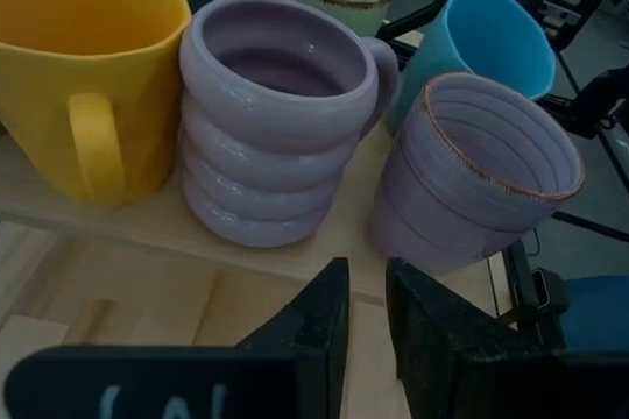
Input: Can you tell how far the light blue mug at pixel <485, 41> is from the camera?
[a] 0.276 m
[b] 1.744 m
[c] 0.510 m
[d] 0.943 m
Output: [a] 0.276 m
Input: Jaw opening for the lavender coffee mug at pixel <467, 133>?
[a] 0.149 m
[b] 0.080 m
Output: [b] 0.080 m
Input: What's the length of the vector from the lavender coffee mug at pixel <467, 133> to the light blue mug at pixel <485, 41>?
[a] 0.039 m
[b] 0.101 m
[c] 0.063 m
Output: [b] 0.101 m
